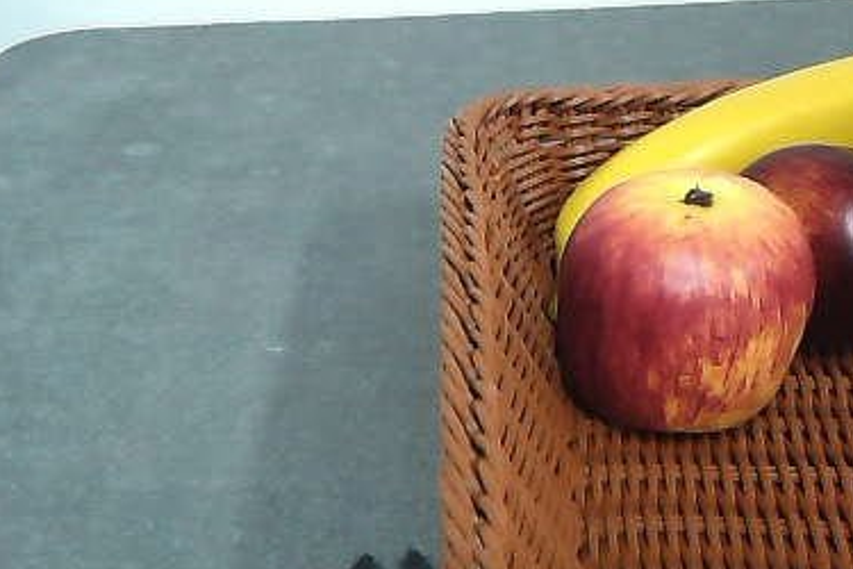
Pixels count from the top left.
### Hey, how wide's the red-and-yellow apple at (685,278)? Measure in inches. Leave out the unit.
2.7

### Can you tell how far the red-and-yellow apple at (685,278) is from the camera? Measure in inches. Leave out the unit.
10.6

